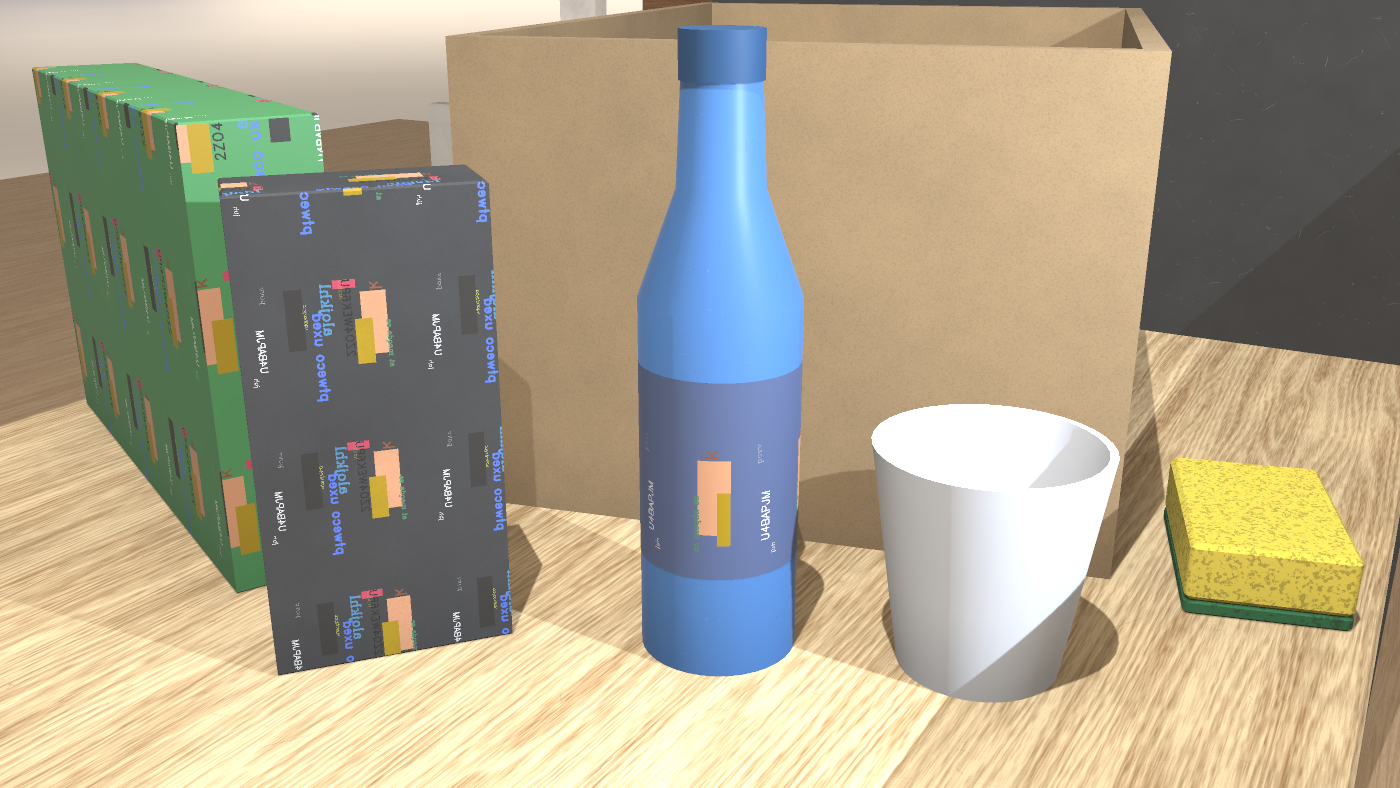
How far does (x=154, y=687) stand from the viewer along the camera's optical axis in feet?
1.544

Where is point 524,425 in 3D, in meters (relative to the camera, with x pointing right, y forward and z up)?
(-0.083, 0.611, -0.015)

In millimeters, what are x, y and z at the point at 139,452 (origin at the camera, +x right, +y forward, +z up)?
(-286, 656, -30)

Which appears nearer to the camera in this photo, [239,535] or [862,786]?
[862,786]

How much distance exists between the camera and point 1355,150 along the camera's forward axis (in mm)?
1085

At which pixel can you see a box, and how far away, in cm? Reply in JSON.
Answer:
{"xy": [371, 407], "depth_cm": 45.9}

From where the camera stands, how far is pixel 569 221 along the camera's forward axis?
571 millimetres

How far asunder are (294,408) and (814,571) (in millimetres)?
232

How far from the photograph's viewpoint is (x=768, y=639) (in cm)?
48.0

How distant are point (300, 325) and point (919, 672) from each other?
0.830 ft

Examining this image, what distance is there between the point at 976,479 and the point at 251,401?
272mm

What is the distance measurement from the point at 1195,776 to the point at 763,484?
0.564ft

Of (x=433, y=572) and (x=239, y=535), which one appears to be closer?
(x=433, y=572)

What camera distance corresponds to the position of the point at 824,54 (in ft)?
1.696

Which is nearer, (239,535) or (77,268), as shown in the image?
(239,535)

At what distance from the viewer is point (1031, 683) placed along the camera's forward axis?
1.515 feet

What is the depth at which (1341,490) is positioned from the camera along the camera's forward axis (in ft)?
2.112

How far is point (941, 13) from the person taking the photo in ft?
2.854
